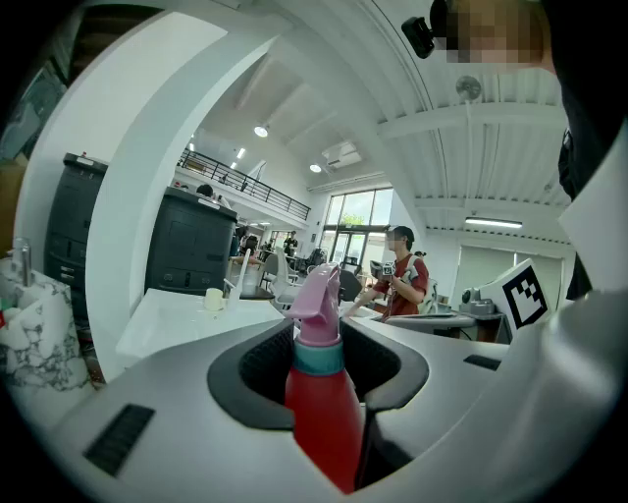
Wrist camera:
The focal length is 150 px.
Q1. Are the camera and the spot at column 321, row 125 separated by more than 240cm? Write 1 for yes and 0 for no.
A1. 1

Q2. What distance separates the spot at column 335, row 181 from the camera?
A2. The camera is separated from the spot at column 335, row 181 by 632cm.

Q3. What's the z-distance of the spot at column 229, row 128 from the camera?
A3. Seen from the camera, the spot at column 229, row 128 lies at a depth of 411cm.

Q4. Say how far the spot at column 229, row 128 is from the spot at column 321, row 125.
A4. The spot at column 229, row 128 and the spot at column 321, row 125 sit about 341cm from each other.

